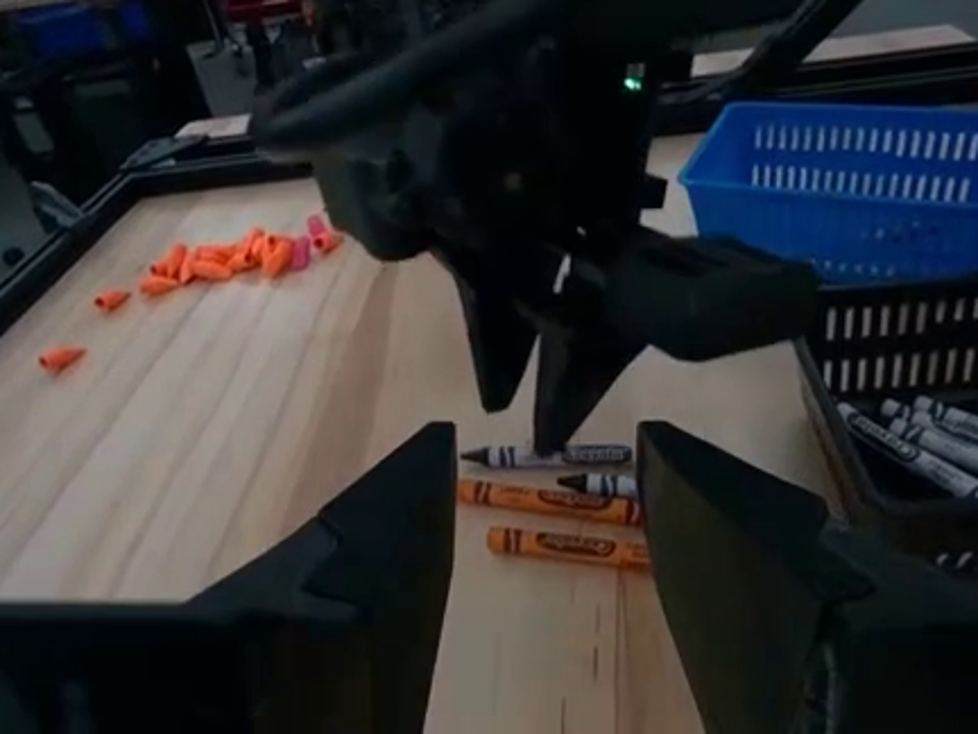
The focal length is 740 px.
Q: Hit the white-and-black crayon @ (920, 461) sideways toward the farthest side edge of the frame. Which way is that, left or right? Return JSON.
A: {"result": "left"}
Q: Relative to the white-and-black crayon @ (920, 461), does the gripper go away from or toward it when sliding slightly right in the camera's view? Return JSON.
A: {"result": "toward"}
